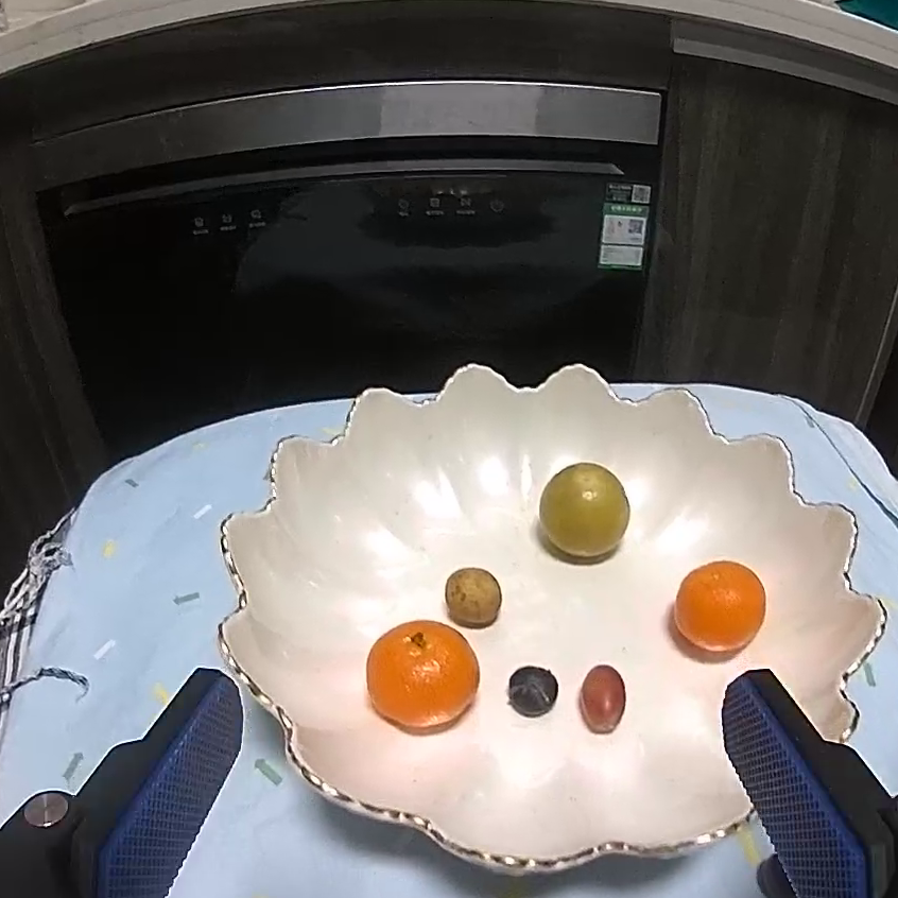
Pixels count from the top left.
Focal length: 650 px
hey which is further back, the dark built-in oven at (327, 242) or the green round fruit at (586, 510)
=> It would be the dark built-in oven.
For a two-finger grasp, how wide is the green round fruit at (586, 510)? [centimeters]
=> Approximately 4.5 cm.
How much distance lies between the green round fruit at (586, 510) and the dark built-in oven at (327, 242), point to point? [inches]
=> Roughly 14.7 in in a straight line.
